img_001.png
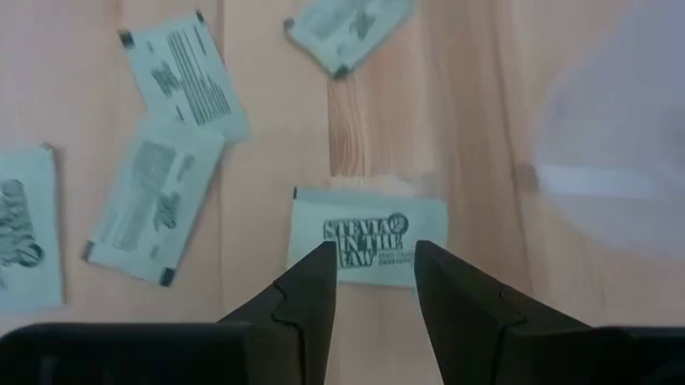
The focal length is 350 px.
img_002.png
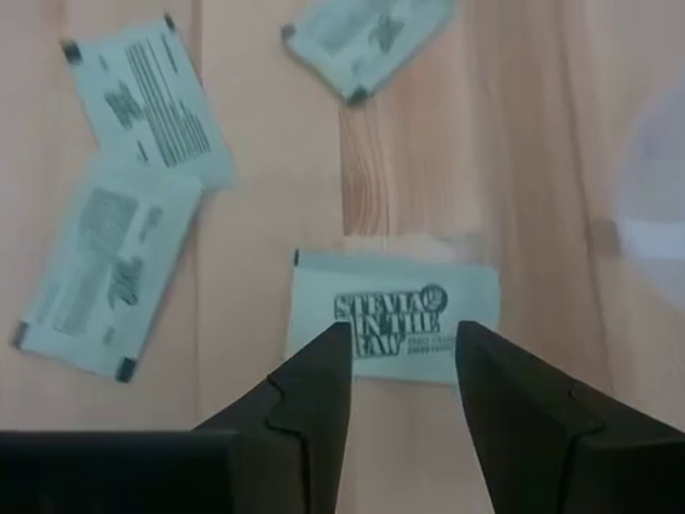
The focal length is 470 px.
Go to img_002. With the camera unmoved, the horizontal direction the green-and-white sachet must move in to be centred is right.
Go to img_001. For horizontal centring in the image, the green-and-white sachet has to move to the right.
